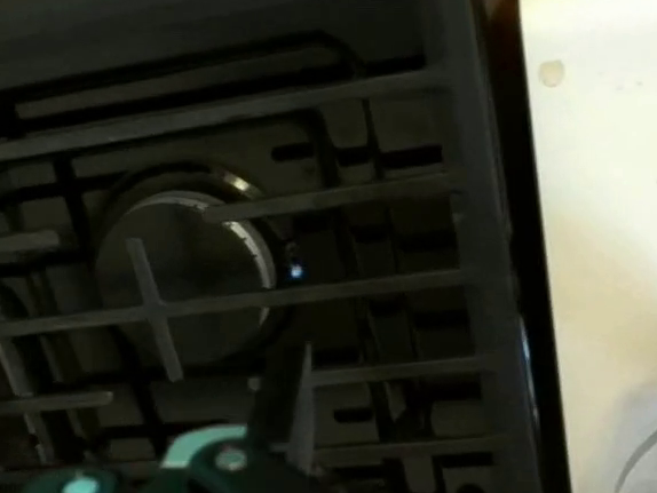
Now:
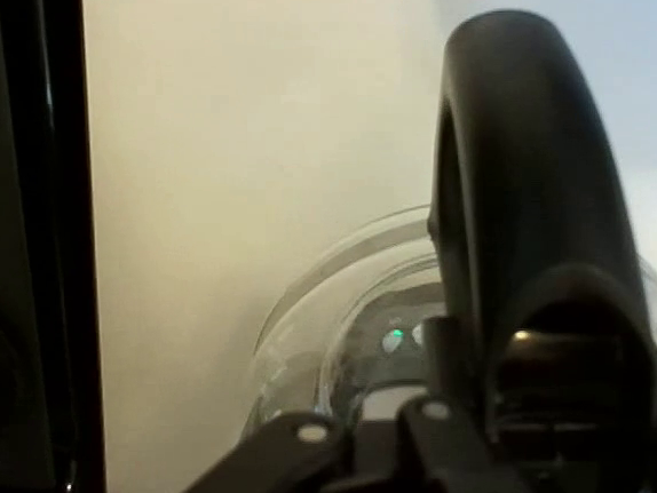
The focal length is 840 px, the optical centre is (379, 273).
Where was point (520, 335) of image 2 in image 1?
moved
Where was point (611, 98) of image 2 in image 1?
out of view
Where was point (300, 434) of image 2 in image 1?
on the gripper
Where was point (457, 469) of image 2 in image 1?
on the gripper
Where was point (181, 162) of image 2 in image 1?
out of view
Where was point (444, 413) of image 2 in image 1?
on the gripper
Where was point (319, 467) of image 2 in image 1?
on the gripper
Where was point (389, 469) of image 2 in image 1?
on the gripper
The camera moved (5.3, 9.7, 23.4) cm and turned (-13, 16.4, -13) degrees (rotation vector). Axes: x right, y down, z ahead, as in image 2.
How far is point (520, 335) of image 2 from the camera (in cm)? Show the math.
Match in image 1: it moved, so can't triangulate
Estimated depth ≈ 13.8 cm
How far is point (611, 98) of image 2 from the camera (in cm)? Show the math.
Match in image 1: out of view, so can't triangulate
Estimated depth ≈ 29.9 cm
